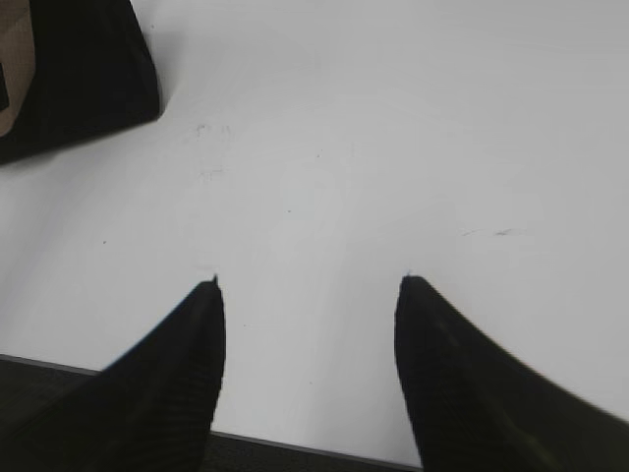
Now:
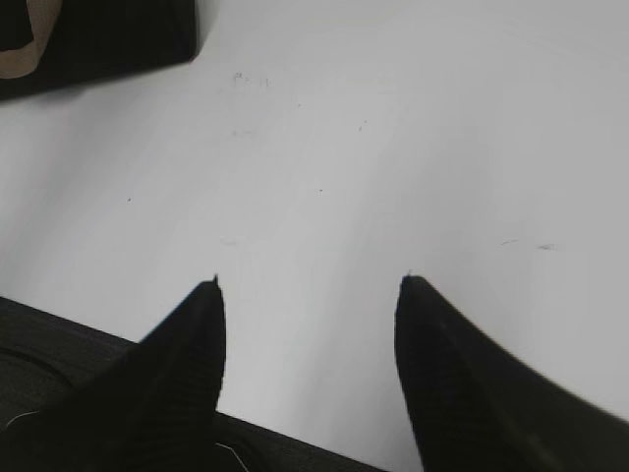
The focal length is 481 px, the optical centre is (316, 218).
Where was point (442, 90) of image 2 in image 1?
[387, 119]
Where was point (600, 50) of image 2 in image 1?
[516, 74]
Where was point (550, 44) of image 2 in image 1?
[473, 74]
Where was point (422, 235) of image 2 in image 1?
[389, 238]
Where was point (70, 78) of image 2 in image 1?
[42, 142]
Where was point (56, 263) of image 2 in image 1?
[32, 309]
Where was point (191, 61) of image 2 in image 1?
[156, 119]
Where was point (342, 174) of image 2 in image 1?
[307, 196]
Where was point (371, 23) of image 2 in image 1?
[316, 74]
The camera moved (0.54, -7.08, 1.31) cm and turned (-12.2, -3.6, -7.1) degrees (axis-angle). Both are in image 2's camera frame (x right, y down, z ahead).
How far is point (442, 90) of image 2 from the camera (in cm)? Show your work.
Match in image 1: (387, 119)
Lens distortion: small
Without the rotation = (387, 119) rotated by (12.2, 3.6, 7.1) degrees = (444, 16)
Disparity in y = 16 − 90 = -74 px
Pixels from centre = 16 − 218 = -202 px
Depth = (focal length × move down − pixels from centre × move ahead) ÷ disparity = (481 × (-7.08) − (-202) × 1.31) ÷ (-74) = (-3405.48 − (-264.62)) ÷ (-74) = -3140.86 ÷ (-74) = 42.4 cm
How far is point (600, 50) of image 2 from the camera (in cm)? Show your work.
Match in image 1: (516, 74)
Lens distortion: small
Without the rotation = (516, 74) rotated by (12.2, 3.6, 7.1) degrees = (598, -21)
Disparity in y = -21 − 50 = -71 px
Pixels from centre = -21 − 218 = -239 px
Depth = (focal length × move down − pixels from centre × move ahead) ÷ disparity = (481 × (-7.08) − (-239) × 1.31) ÷ (-71) = (-3405.48 − (-313.09)) ÷ (-71) = -3092.39 ÷ (-71) = 43.6 cm
